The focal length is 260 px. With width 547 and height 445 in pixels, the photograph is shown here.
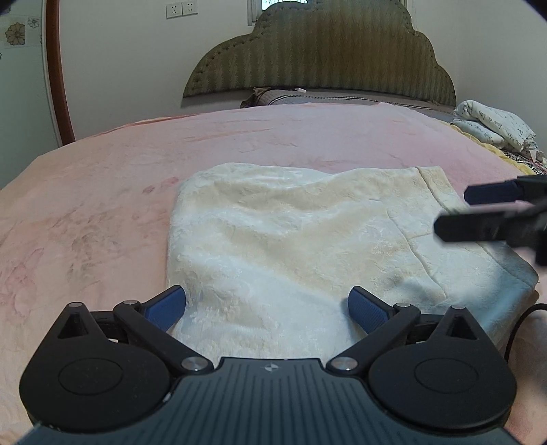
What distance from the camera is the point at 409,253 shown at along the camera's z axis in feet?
0.617

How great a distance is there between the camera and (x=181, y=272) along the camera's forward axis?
16.0 cm

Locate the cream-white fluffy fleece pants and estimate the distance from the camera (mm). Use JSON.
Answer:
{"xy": [301, 246], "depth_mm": 183}

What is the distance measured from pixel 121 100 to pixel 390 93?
1697 mm

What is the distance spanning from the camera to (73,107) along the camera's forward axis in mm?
1026

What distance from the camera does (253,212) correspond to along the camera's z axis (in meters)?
0.205

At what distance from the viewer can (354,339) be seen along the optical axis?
136 millimetres

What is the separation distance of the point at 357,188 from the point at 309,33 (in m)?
1.398

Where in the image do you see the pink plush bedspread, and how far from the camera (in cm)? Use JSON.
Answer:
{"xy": [103, 178], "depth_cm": 32.9}

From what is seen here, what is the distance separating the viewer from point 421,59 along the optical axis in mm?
1312

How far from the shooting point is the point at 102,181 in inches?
12.69

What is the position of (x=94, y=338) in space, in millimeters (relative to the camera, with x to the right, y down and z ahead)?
(-57, 34, 63)

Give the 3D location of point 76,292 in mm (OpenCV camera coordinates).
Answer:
(-168, 52, 169)

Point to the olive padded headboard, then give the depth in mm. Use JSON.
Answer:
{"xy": [318, 55], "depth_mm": 1206}

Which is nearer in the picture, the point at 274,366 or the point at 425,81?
the point at 274,366

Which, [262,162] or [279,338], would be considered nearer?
[279,338]

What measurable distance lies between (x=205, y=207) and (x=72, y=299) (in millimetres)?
144

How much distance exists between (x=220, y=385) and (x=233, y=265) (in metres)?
0.113

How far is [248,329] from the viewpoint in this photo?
13.9 cm

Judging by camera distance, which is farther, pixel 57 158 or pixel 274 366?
pixel 57 158
